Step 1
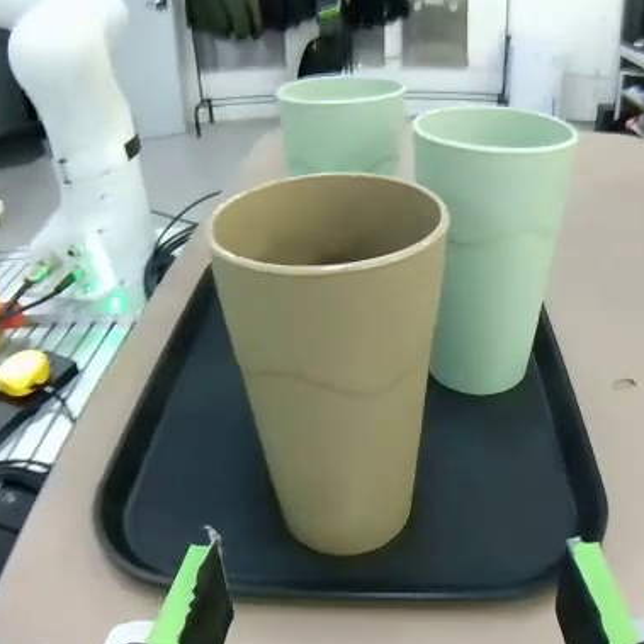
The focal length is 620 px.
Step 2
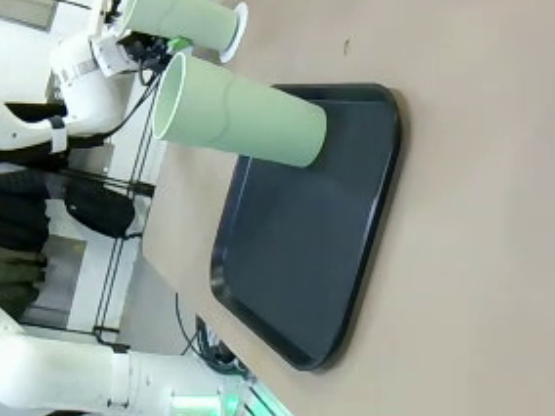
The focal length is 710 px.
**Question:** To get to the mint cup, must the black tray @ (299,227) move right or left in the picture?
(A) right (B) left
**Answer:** (B)

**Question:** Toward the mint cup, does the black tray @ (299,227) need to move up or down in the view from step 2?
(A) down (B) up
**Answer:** (B)

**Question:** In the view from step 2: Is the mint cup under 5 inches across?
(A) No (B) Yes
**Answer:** (B)

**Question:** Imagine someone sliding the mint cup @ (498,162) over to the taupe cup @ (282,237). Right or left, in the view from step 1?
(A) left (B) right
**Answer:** (A)

